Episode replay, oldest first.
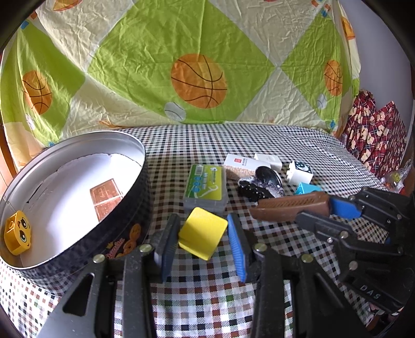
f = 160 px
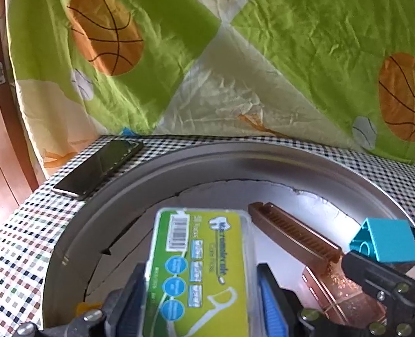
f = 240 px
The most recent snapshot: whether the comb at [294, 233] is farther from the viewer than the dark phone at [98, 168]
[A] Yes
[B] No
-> B
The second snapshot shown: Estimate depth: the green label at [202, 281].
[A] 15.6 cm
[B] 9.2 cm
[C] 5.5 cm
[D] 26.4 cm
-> B
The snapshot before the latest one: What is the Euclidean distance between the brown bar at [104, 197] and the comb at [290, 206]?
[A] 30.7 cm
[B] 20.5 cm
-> B
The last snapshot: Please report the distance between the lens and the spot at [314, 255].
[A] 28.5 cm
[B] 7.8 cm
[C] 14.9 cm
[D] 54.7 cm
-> C
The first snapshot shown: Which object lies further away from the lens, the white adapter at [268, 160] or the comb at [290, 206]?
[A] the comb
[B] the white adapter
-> B
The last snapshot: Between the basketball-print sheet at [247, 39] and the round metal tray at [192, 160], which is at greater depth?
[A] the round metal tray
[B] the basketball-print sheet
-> B
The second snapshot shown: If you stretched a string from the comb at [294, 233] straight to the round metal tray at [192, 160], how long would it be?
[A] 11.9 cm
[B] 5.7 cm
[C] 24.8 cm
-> A
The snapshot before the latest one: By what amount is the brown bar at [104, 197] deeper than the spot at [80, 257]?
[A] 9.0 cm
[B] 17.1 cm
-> A
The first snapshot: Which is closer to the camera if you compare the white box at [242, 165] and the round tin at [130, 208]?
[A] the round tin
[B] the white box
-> A
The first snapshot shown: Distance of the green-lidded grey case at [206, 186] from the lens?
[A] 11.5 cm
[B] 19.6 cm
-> B
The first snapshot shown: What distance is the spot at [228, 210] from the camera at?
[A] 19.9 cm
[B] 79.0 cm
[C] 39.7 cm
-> A
